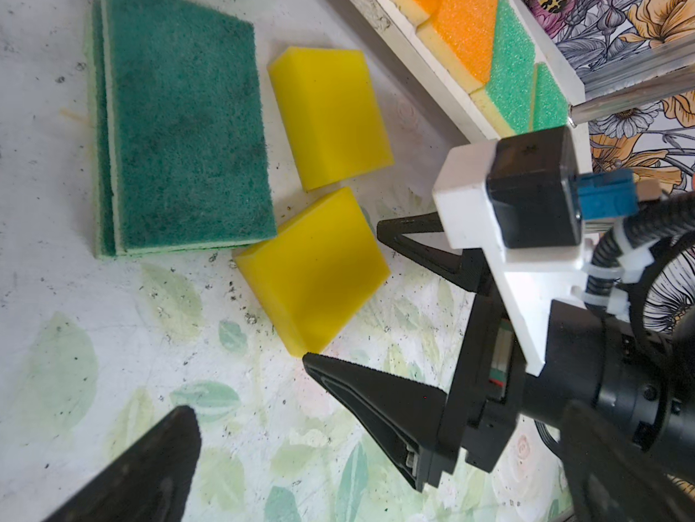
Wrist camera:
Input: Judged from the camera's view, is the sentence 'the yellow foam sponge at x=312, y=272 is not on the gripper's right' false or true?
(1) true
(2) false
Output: 1
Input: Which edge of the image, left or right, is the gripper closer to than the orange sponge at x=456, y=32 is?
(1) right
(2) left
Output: 2
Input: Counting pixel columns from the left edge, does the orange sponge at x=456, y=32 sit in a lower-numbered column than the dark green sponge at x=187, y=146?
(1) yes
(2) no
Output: 2
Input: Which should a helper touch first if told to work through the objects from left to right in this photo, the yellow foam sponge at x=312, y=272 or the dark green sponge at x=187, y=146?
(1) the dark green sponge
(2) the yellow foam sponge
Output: 1
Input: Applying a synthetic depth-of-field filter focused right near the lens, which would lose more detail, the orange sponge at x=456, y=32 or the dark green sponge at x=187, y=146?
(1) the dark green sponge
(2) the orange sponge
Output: 2
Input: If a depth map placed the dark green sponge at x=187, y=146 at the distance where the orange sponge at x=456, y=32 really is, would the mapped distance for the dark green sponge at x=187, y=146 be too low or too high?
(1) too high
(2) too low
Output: 1
